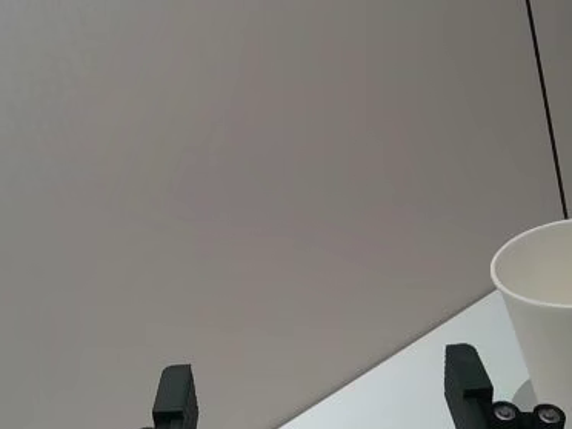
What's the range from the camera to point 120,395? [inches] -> 15 in
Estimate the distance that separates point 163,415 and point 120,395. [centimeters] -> 23 cm
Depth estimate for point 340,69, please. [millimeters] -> 405 mm
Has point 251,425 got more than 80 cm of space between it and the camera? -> no
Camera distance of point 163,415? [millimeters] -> 165 mm
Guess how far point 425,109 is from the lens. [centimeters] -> 45 cm
